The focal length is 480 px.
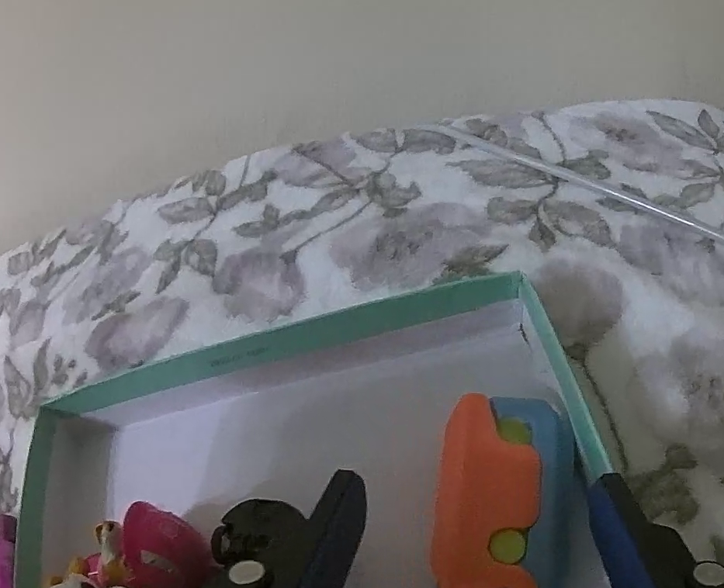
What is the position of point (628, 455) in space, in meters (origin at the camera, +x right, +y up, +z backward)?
(0.091, -0.055, -0.140)

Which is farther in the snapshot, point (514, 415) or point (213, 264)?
point (213, 264)

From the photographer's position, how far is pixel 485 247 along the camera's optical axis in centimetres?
22.1

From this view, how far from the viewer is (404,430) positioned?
16.8cm

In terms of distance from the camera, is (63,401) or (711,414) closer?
(711,414)

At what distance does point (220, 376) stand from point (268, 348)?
0.086ft

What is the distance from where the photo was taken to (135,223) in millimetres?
330

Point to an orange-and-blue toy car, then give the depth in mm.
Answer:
(504,529), 117 mm

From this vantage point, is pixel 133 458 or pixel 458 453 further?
pixel 133 458

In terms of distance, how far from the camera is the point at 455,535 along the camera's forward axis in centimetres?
11.9

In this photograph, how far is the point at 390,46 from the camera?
0.300 metres

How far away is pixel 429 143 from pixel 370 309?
16.2 centimetres

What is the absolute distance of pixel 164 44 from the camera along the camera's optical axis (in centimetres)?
30.0

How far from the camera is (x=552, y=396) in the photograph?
15.5 centimetres

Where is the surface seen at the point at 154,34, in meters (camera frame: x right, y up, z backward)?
(-0.163, 0.192, -0.294)

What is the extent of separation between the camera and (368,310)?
0.177 meters

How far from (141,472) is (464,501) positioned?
143mm

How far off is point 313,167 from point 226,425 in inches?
7.14
